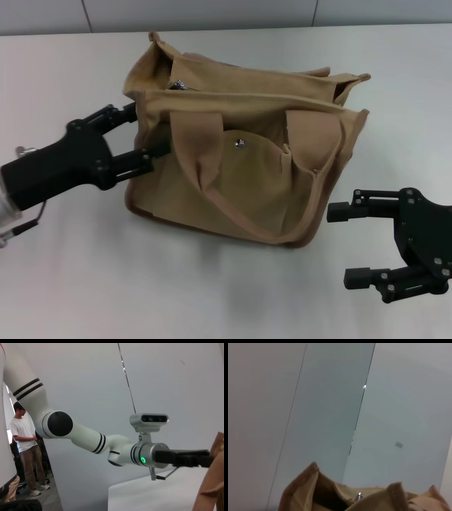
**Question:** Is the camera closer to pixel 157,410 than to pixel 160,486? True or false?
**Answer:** false

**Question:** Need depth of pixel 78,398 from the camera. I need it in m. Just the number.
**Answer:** 0.867

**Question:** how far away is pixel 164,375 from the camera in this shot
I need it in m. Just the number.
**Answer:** 0.886

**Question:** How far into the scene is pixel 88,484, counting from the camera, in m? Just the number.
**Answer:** 0.899

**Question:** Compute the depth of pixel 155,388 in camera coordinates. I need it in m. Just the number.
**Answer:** 0.888

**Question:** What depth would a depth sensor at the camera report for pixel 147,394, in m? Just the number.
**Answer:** 0.887

